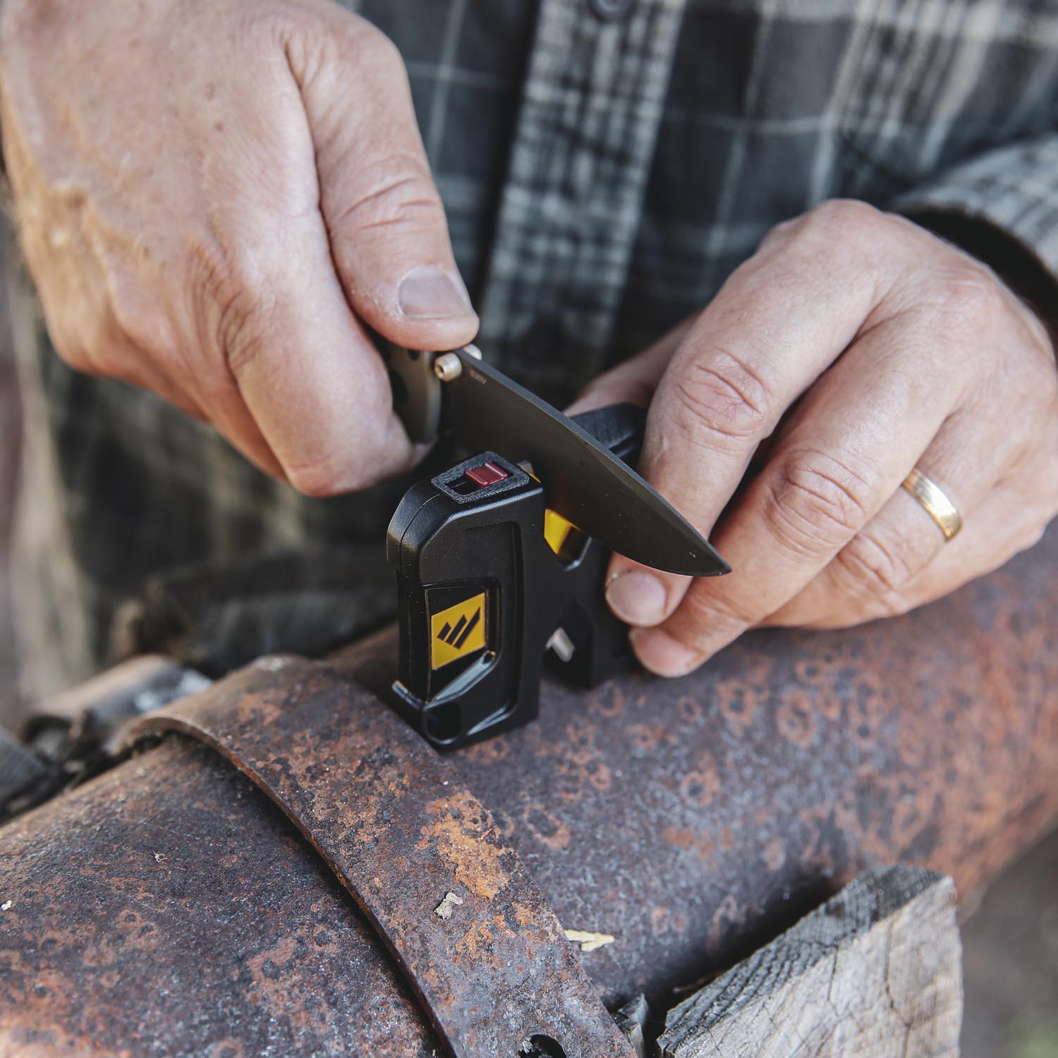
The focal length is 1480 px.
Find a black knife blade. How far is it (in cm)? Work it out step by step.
Pixel: (558, 460)
Opposite edges: (393, 353), (726, 571)
Apparent size = √((726 - 393)² + (571 - 353)²) = 398 px
True size ≈ 8.2 cm
Depth = focal length · true size / apparent size = 1480 · 8.2 / 398 = 30.5 cm
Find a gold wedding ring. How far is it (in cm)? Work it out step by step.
Pixel: (934, 503)
Opposite edges: (910, 473), (958, 534)
Apparent size = √((958 - 910)² + (534 - 473)²) = 78 px
True size ≈ 1.7 cm
Depth = focal length · true size / apparent size = 1480 · 1.7 / 78 = 32.3 cm
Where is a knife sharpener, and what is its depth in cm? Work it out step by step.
Pixel: (497, 592)
Opposite edges: (444, 747), (577, 417)
Apparent size = √((577 - 444)² + (747 - 417)²) = 356 px
True size ≈ 7.2 cm
Depth = focal length · true size / apparent size = 1480 · 7.2 / 356 = 29.9 cm
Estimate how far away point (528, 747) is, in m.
0.31
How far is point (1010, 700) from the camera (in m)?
0.37
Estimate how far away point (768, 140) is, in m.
0.41
